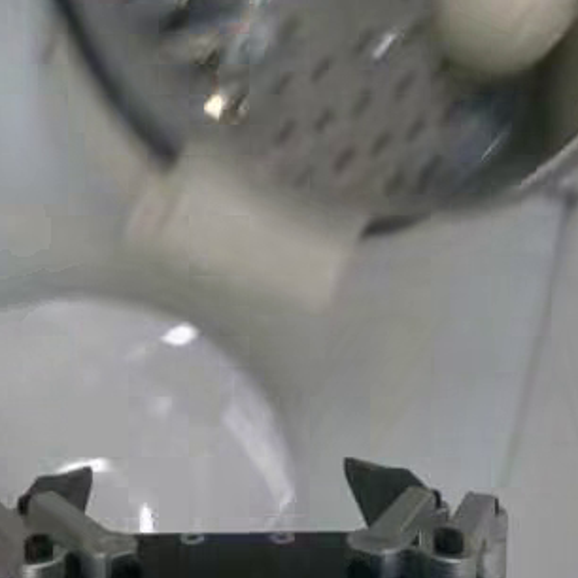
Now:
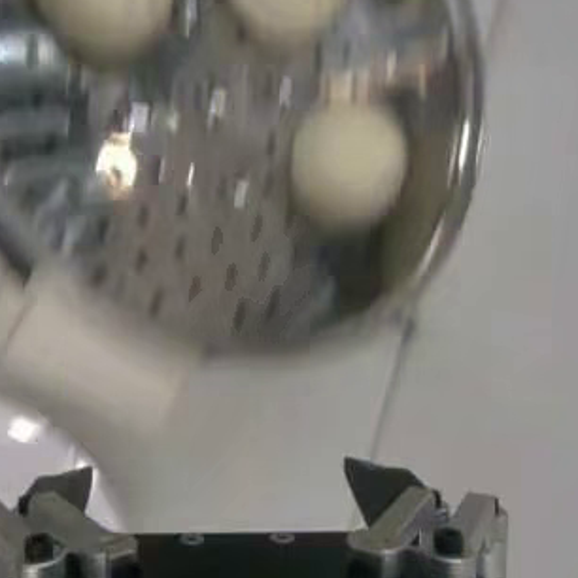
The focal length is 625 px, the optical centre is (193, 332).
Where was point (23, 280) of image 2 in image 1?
[168, 166]
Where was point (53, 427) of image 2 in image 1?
[204, 338]
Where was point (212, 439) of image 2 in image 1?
[362, 337]
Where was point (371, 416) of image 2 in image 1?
[534, 301]
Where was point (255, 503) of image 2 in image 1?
[414, 401]
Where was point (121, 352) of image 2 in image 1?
[284, 219]
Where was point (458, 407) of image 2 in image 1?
out of view
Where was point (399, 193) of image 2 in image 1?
[575, 17]
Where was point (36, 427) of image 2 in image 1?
[185, 335]
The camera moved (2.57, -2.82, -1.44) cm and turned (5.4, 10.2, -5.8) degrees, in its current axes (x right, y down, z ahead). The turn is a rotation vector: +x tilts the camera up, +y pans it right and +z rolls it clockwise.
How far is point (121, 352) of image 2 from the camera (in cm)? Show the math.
In image 1: (284, 219)
Lens distortion: small
Without the rotation = (284, 219) rotated by (-5.4, -10.2, 5.8) degrees = (180, 284)
Parallax in y = 284 - 352 = -68 px
Pixels from centre = 284 - 332 = -48 px
Depth = (focal length * move down - pixels from centre * move ahead) / parallax = (625 * (-2.82) - (-48) * (-1.44)) / (-68) = (-1762.5 - 69.12) / (-68) = -1831.62 / (-68) = 26.9 cm
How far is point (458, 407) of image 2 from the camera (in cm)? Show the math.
In image 1: out of view, so can't triangulate
Depth ≈ 54.6 cm
